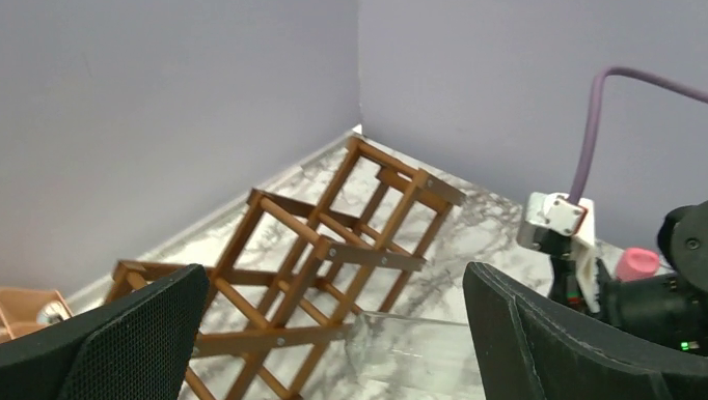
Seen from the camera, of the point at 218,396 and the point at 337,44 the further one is the point at 337,44.
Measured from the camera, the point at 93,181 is twenty-five inches away.
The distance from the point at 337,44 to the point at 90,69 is nineteen inches.
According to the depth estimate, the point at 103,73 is twenty-four inches from the camera.
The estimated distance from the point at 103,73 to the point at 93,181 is six inches.
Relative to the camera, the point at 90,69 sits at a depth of twenty-three inches.
